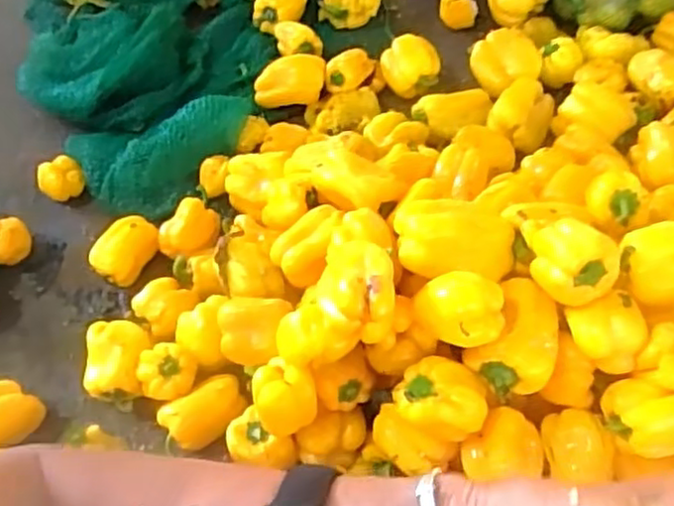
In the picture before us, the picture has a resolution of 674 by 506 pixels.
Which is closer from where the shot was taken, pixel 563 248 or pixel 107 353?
pixel 563 248

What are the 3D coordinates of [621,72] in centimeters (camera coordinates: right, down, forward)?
(45.0, -28.4, 109.8)

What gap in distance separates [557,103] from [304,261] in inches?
20.70

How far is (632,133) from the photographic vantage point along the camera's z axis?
1.025m

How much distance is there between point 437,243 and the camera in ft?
2.343

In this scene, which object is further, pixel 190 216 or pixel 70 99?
pixel 70 99

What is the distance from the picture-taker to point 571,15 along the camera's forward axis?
119.2 cm

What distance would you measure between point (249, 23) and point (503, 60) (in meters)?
0.453

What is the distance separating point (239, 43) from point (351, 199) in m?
0.538

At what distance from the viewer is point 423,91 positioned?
3.696 feet

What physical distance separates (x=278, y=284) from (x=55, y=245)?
0.380 m

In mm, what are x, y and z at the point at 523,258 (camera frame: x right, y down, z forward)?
(202, 6, 754)

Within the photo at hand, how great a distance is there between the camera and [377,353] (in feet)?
2.361

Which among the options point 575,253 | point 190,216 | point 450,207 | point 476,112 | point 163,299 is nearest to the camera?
point 575,253

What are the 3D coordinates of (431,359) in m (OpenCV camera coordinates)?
(0.093, 0.105, 0.683)

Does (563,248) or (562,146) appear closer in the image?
(563,248)

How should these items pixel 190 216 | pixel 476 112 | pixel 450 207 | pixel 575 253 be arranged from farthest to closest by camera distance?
pixel 476 112 → pixel 190 216 → pixel 450 207 → pixel 575 253

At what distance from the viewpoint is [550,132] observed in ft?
3.494

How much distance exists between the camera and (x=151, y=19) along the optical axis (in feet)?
3.901

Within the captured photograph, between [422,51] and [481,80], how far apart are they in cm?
11.2

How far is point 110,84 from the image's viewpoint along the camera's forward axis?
43.08 inches

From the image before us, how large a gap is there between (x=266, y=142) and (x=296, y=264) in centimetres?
28.3

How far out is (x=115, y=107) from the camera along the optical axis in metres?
1.113
